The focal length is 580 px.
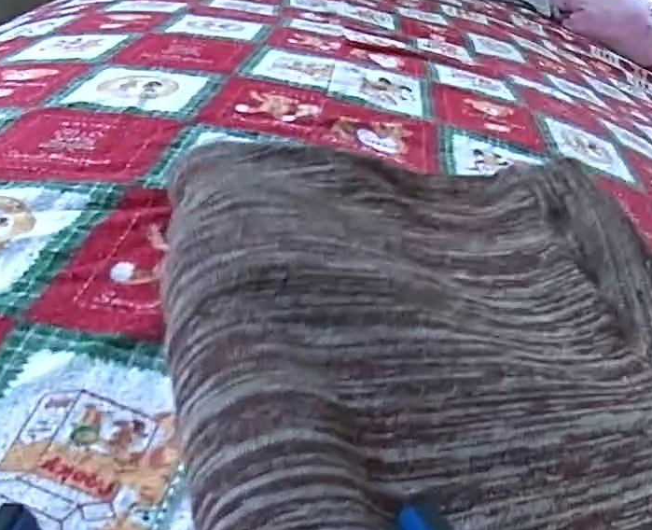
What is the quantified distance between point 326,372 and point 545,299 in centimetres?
8.6

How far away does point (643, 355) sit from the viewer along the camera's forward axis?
0.160 metres

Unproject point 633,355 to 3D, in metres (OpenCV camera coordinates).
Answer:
(0.098, 0.023, 0.160)

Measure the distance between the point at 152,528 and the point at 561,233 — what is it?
6.72 inches

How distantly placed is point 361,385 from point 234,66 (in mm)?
333

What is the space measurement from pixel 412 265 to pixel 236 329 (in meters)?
0.061

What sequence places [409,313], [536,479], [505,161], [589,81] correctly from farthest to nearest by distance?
[589,81] → [505,161] → [409,313] → [536,479]

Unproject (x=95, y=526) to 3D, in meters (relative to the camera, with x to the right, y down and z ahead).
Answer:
(-0.052, 0.060, 0.114)

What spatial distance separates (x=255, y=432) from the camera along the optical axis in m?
0.104

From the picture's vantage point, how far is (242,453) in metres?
0.101

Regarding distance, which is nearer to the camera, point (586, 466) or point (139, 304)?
point (586, 466)

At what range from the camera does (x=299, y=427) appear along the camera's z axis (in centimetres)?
10.5

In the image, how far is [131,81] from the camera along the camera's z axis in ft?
1.128

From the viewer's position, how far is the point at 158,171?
0.824 feet

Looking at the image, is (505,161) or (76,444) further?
(505,161)

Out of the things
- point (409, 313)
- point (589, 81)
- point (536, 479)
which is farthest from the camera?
point (589, 81)

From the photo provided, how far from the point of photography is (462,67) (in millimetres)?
530

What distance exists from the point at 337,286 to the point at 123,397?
0.214 feet

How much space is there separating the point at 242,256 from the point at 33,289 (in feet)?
0.266

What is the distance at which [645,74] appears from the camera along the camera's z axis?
1009 mm

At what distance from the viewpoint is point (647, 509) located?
0.115 metres

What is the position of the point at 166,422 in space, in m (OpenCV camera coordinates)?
(-0.042, 0.042, 0.144)

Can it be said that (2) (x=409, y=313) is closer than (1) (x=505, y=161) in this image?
Yes
